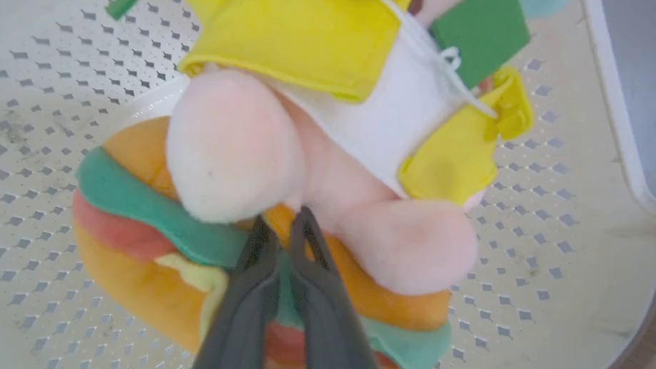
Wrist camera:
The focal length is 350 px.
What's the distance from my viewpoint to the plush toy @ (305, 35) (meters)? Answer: 0.094
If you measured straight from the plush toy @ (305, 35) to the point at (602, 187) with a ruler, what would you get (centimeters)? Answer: 14.3
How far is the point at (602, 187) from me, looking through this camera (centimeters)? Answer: 15.5
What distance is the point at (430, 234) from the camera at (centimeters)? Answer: 9.7
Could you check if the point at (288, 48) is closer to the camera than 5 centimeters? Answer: No.
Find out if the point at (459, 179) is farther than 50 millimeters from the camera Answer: Yes.
